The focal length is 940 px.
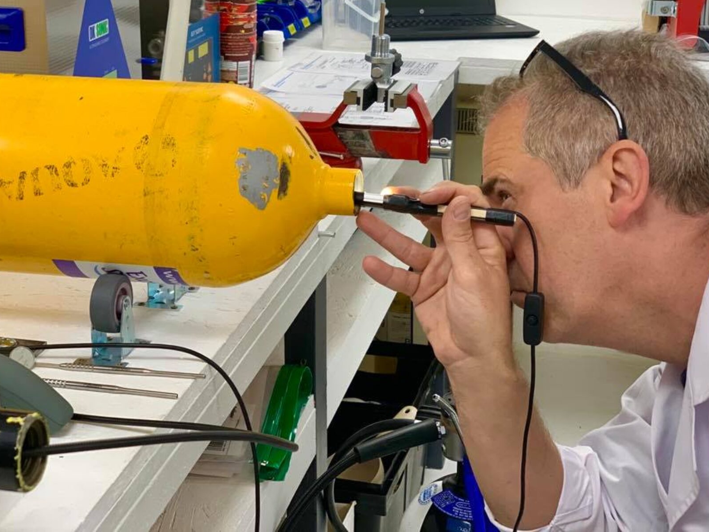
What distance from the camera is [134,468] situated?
74cm

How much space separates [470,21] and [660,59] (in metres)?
1.80

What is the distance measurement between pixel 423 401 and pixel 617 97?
4.51ft

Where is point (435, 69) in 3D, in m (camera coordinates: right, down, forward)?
(0.19, -0.47, 2.25)

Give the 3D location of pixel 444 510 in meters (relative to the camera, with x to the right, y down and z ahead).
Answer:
(0.18, 0.50, 1.92)

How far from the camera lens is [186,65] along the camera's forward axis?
5.06ft

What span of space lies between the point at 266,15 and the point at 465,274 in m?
1.49

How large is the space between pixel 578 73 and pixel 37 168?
58 centimetres

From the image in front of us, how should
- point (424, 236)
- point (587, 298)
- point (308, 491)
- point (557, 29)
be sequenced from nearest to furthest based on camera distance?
point (587, 298), point (308, 491), point (424, 236), point (557, 29)

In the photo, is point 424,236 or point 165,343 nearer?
point 165,343

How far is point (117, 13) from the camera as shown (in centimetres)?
126

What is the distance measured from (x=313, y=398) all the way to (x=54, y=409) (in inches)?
26.5

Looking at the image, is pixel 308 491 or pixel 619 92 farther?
pixel 308 491

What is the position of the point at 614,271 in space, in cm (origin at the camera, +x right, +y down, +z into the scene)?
(29, 1, 106)

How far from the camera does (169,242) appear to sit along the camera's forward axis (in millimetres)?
860

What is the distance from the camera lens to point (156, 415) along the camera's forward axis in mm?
793

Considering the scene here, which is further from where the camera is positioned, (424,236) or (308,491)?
(424,236)

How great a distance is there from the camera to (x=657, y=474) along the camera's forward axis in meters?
1.22

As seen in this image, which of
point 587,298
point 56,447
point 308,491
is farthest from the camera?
point 308,491

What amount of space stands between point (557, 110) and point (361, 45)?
53.8 inches

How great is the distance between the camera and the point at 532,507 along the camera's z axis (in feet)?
4.22

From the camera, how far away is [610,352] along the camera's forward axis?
310 cm

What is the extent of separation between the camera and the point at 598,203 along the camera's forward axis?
3.36 ft
